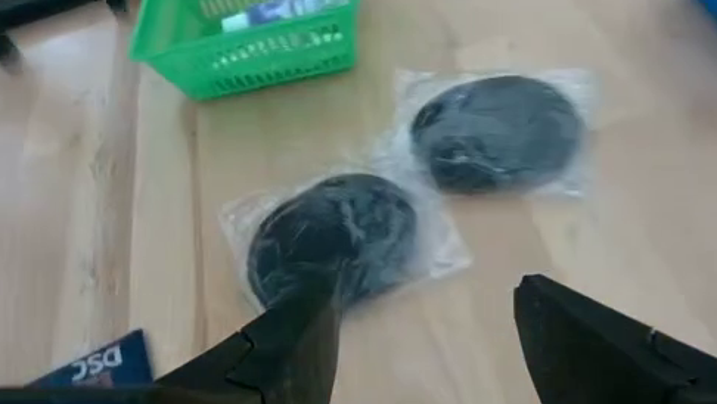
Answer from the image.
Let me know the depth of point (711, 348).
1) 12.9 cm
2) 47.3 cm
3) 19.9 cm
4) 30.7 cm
3
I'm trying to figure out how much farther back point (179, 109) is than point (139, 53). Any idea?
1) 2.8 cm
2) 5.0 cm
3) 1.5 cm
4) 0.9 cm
2
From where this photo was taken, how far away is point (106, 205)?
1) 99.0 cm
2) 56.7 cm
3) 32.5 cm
3
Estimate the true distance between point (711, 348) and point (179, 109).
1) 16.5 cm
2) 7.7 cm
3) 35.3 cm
3
